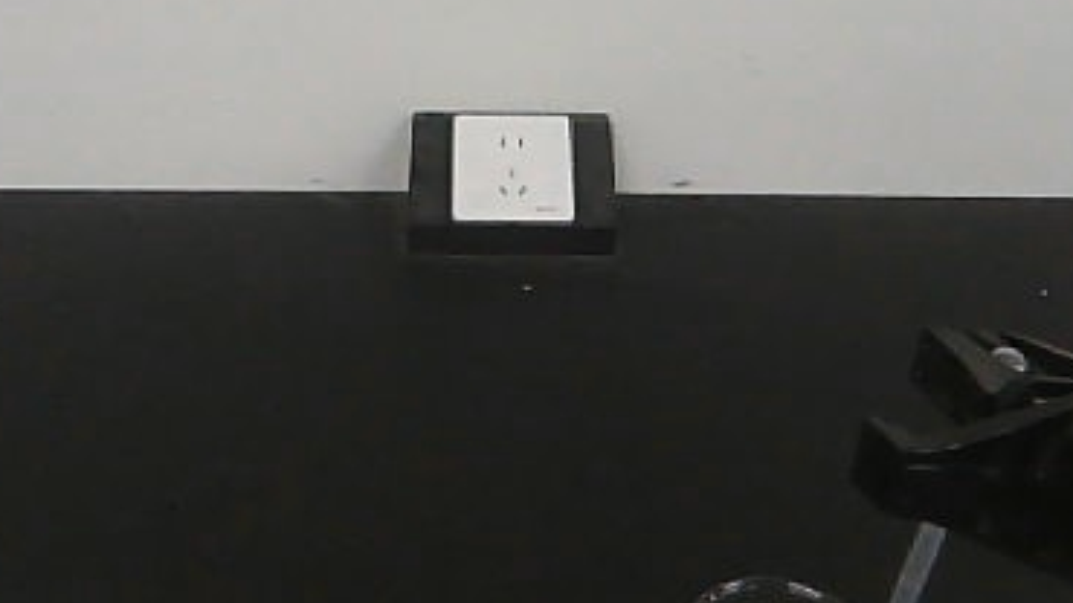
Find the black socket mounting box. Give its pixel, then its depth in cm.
(595, 230), 99.2 cm
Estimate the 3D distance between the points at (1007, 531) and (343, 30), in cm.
68.5
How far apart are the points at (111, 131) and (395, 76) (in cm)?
21.7
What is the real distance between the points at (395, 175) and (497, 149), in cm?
9.4
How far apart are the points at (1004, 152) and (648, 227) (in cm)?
28.1
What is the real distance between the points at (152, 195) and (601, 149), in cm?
33.9
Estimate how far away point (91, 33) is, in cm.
102.6
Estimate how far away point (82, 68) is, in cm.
104.0
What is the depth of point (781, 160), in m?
1.064
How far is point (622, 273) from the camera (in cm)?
99.0
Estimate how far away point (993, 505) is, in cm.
41.7
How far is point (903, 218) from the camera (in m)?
1.047
